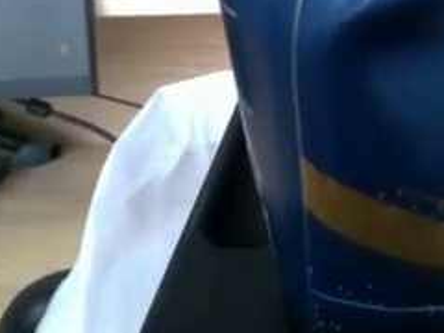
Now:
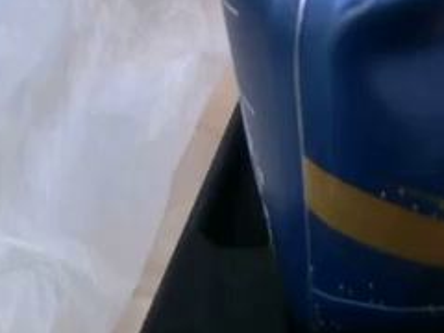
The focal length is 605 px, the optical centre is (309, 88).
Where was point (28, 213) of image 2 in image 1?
[109, 304]
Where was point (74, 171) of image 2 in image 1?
[122, 290]
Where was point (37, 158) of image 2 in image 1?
[110, 280]
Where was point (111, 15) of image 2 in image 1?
[130, 215]
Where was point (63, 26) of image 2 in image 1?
[115, 220]
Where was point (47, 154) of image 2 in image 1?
[112, 279]
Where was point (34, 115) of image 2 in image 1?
[108, 260]
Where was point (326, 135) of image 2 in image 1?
on the gripper
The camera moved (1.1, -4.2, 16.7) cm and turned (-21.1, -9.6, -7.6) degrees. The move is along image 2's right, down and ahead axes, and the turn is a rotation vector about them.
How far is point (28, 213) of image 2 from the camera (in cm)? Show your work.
Same point in image 1: (109, 304)
Lens distortion: small
Without the rotation = (109, 304) rotated by (21.1, 9.6, 7.6) degrees = (214, 50)
Shift in x = 214 − 28 = 186 px
Pixels from centre = 214 − 309 = -95 px
Depth = (focal length × move right − pixels from centre × move ahead) ÷ shift = (605 × 1.1 − (-95) × 16.7) ÷ 186 = (665.5 − (-1586.5)) ÷ 186 = 2252 ÷ 186 = 12.1 cm
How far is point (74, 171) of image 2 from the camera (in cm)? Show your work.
Same point in image 1: (122, 290)
Lens distortion: small
Without the rotation = (122, 290) rotated by (21.1, 9.6, 7.6) degrees = (226, 40)
Shift in x = 226 − 74 = 152 px
Pixels from centre = 226 − 309 = -83 px
Depth = (focal length × move right − pixels from centre × move ahead) ÷ shift = (605 × 1.1 − (-83) × 16.7) ÷ 152 = (665.5 − (-1386.1)) ÷ 152 = 2051.6 ÷ 152 = 13.5 cm
